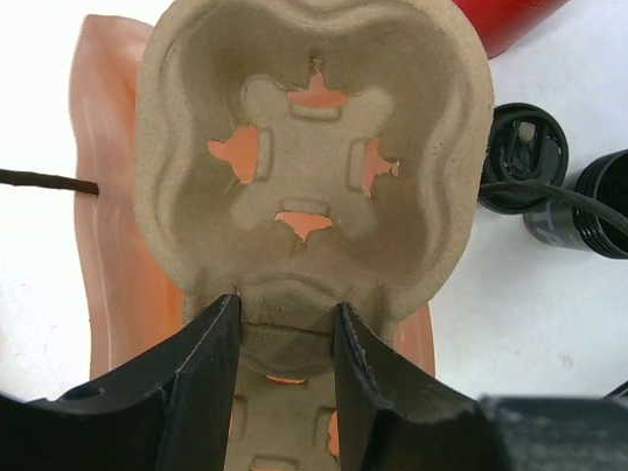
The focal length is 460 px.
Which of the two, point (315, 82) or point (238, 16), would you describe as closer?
point (238, 16)

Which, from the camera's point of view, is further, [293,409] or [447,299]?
[447,299]

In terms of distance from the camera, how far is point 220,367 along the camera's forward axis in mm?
112

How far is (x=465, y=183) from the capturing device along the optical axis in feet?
0.451

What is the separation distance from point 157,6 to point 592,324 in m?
0.540

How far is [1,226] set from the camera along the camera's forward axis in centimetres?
40.5

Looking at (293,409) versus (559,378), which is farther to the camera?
(559,378)

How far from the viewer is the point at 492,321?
18.45 inches

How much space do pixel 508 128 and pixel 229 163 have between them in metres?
0.279

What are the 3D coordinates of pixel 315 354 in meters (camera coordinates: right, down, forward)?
(0.001, 0.040, 0.151)

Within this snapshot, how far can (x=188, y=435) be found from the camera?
0.083 m

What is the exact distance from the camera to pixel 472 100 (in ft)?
0.438

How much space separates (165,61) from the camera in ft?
0.443

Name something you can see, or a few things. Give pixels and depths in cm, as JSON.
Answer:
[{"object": "red cup", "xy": [514, 0], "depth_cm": 36.5}, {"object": "brown pulp cup carrier", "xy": [308, 145], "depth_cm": 16.4}]

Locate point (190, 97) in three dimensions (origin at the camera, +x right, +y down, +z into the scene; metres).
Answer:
(-0.038, -0.042, 0.141)

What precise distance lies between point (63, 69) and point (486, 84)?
1.354ft

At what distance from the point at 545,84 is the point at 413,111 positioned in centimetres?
41.1

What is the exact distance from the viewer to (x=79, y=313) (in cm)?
41.2
